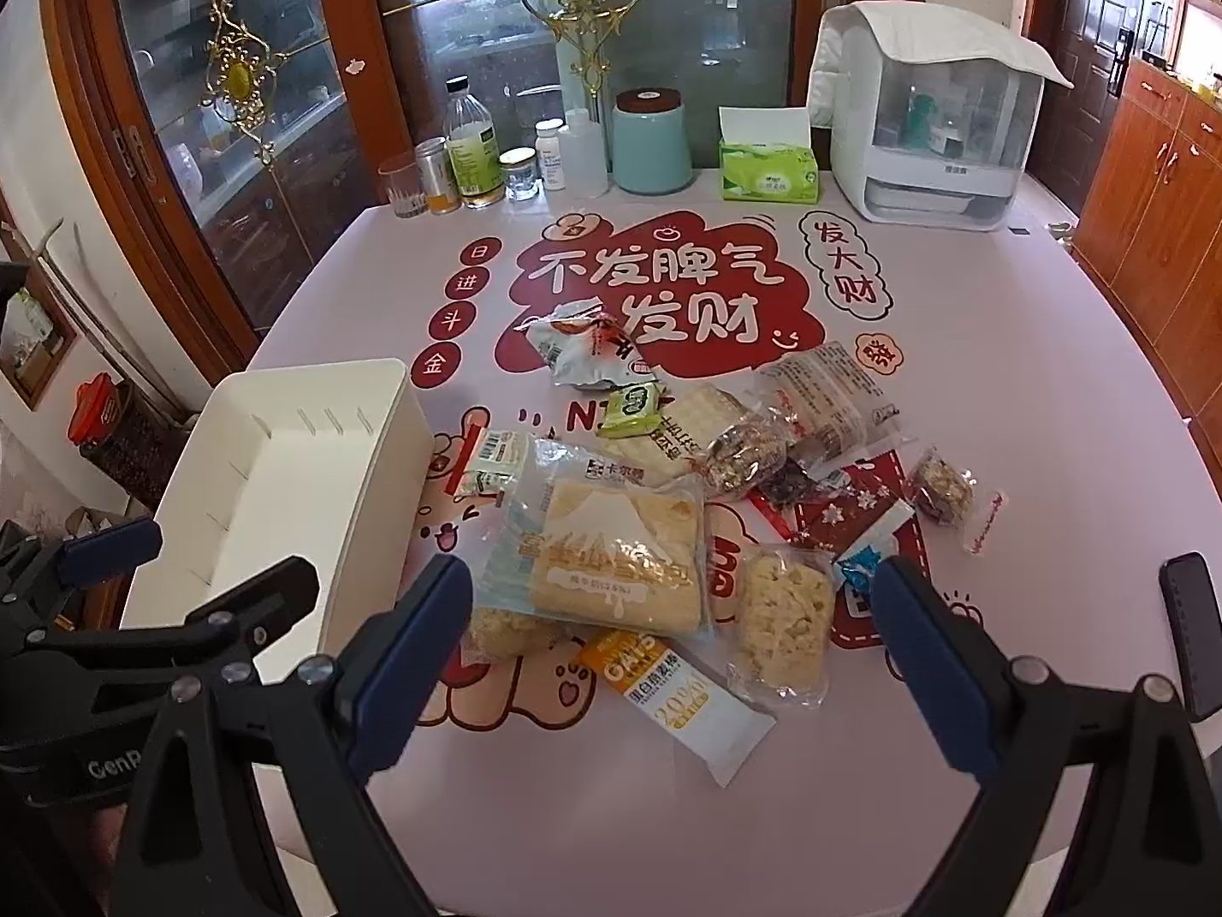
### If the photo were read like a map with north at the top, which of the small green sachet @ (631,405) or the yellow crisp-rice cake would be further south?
The yellow crisp-rice cake.

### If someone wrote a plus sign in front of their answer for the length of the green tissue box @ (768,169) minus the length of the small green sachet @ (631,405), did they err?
No.

